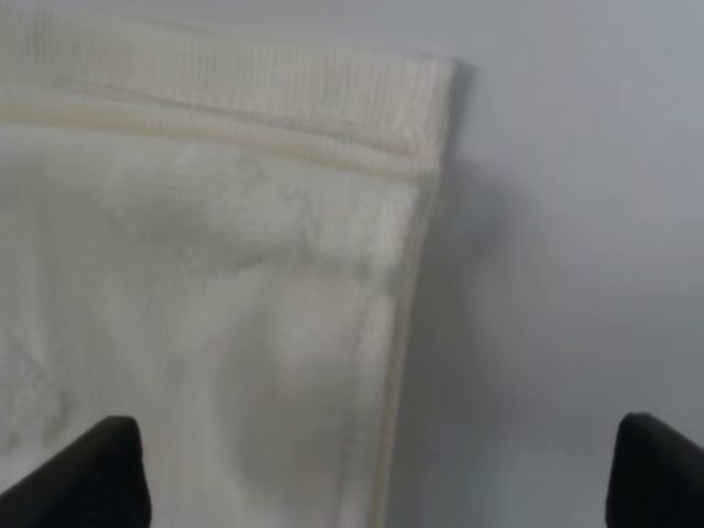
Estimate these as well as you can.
Guess how far pixel (237, 211) is from the lens.
Answer: 0.14 meters.
Are the camera and pixel (663, 400) separated by more than 0.07 meters?
Answer: Yes.
Report the depth value at pixel (384, 256).
Answer: 0.14 meters.
